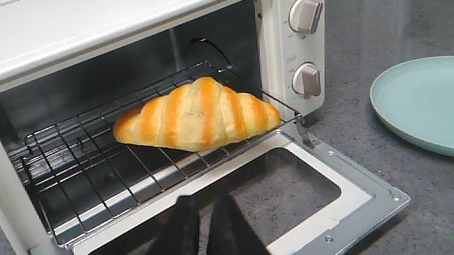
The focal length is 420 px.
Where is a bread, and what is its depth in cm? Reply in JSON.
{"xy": [196, 115], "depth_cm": 37.0}
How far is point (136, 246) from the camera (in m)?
0.403
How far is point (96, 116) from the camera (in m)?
0.533
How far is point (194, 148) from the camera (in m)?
0.377
